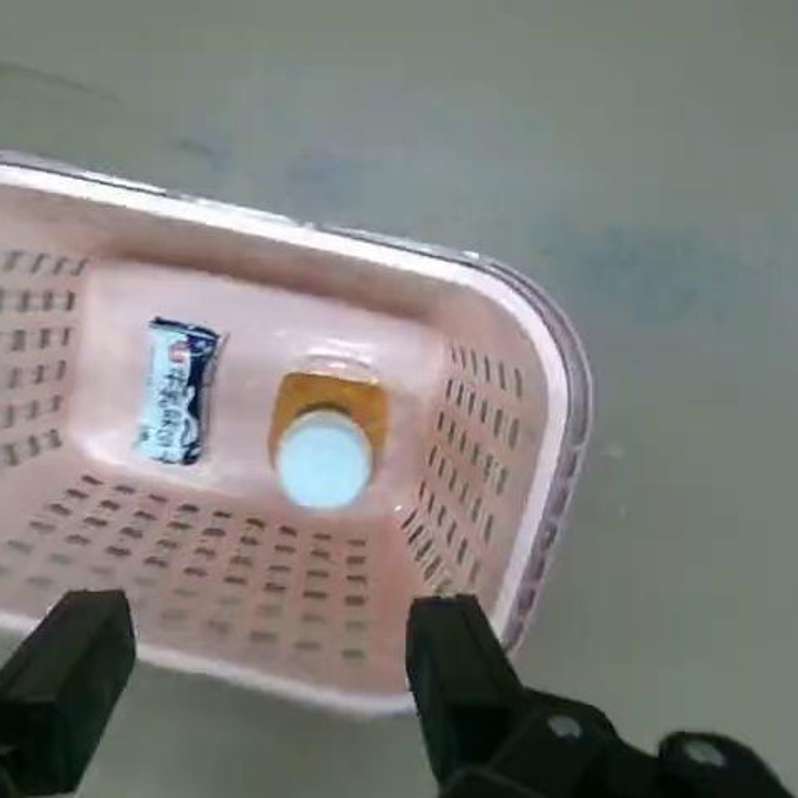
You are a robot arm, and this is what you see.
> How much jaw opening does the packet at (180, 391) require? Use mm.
Maybe 40 millimetres.
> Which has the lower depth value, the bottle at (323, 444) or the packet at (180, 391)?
Pretty sure it's the bottle.
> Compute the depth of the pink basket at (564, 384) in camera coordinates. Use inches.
It's 9.6 inches away.
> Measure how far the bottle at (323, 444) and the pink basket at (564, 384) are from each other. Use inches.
Best guess: 3.8 inches.
